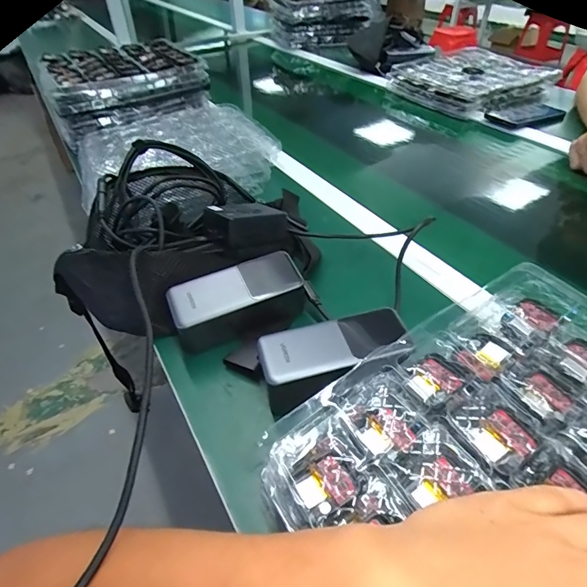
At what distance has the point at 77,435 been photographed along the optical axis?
1095 mm

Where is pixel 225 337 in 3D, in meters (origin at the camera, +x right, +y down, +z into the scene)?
(-0.068, 0.044, 0.407)

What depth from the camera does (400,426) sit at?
0.900ft

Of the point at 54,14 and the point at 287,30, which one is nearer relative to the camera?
the point at 287,30

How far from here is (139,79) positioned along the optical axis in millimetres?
750

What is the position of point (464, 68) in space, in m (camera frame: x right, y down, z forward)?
(0.404, -0.532, 0.951)

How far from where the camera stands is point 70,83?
2.443ft

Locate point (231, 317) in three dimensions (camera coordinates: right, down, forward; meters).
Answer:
(-0.061, 0.023, 0.393)

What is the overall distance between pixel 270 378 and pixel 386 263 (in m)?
0.238

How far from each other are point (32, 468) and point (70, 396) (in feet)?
0.676

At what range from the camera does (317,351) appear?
0.339m

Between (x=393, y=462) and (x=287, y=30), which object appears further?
(x=287, y=30)

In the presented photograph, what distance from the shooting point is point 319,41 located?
1316 mm

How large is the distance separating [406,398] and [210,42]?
5.435 ft

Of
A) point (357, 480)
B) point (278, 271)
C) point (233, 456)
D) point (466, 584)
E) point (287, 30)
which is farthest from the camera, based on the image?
point (287, 30)

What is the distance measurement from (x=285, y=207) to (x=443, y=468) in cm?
39.3

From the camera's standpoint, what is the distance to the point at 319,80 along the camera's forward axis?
1.417m

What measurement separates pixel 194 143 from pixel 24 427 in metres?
0.948

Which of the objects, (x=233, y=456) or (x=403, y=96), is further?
(x=403, y=96)

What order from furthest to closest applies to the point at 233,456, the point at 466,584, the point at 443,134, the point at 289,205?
the point at 443,134
the point at 289,205
the point at 233,456
the point at 466,584

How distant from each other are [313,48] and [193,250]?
3.823 ft

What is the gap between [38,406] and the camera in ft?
3.775

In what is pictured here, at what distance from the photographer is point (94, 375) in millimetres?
1232
